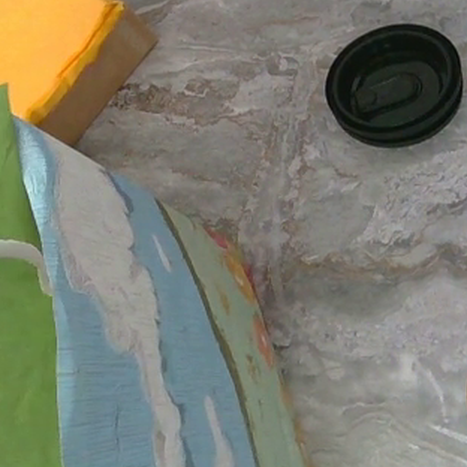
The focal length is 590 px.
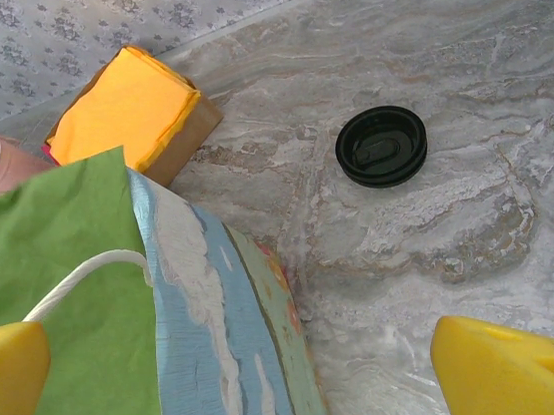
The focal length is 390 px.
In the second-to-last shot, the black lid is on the right.
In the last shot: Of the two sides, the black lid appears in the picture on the right.
